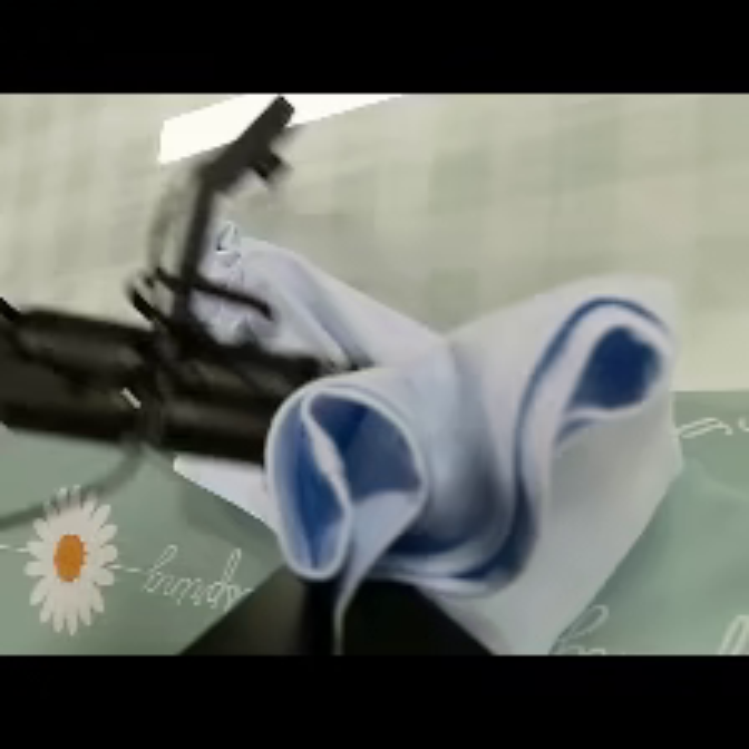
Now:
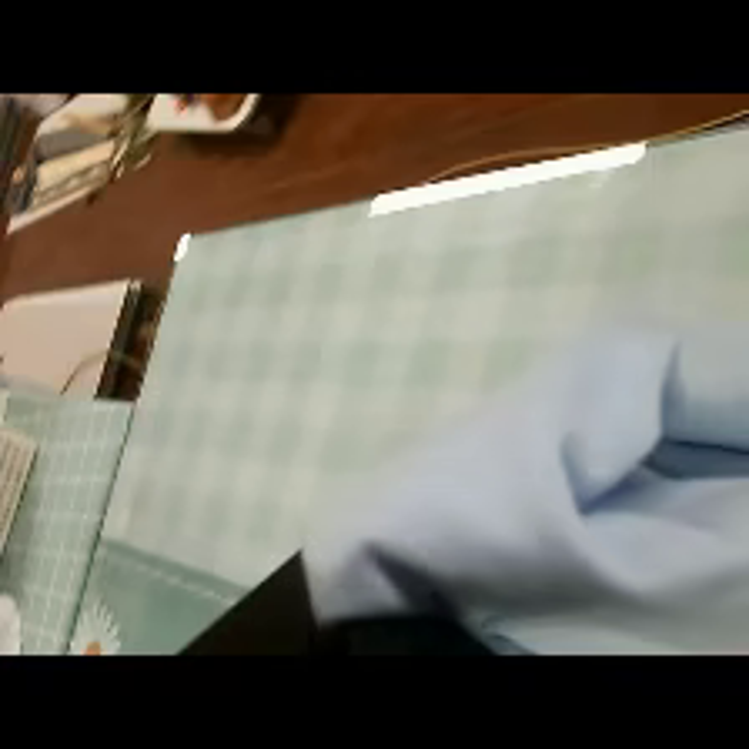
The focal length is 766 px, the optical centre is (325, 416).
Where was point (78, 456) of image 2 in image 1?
out of view
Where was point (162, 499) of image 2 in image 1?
out of view
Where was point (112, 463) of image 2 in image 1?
out of view
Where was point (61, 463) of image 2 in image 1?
out of view
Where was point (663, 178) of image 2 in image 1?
out of view
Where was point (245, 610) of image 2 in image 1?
on the gripper
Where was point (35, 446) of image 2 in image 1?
out of view
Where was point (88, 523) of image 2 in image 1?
out of view
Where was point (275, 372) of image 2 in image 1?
[53, 192]
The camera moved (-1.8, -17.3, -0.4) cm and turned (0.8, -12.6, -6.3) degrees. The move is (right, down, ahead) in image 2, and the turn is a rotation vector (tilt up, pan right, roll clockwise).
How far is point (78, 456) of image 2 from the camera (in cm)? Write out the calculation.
Same point in image 1: out of view, so can't triangulate
Depth by eye: about 101.7 cm
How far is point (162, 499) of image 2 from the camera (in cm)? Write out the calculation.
Same point in image 1: out of view, so can't triangulate
Depth by eye: about 85.3 cm
